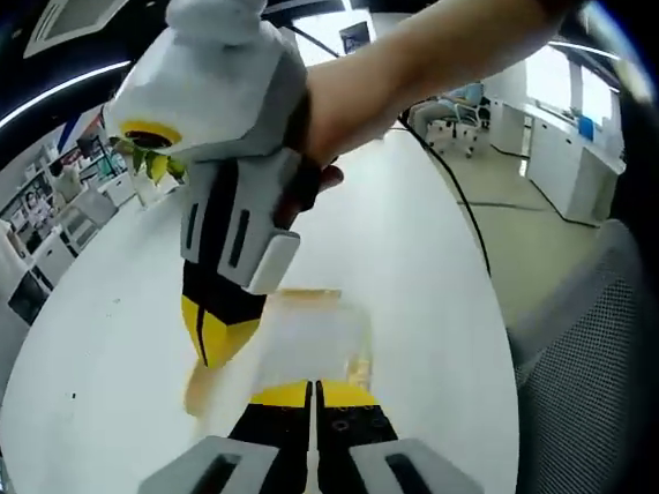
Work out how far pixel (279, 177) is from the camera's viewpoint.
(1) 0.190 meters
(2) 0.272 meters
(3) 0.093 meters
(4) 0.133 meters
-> (3)
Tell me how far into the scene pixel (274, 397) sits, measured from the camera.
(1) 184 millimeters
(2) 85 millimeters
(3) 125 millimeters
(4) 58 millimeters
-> (2)
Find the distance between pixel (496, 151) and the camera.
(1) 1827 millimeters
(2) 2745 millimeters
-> (2)
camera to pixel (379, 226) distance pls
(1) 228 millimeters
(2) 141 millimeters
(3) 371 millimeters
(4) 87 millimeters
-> (3)
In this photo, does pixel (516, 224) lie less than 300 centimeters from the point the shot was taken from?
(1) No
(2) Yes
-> (2)
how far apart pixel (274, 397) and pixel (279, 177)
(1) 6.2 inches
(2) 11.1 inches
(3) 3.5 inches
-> (3)
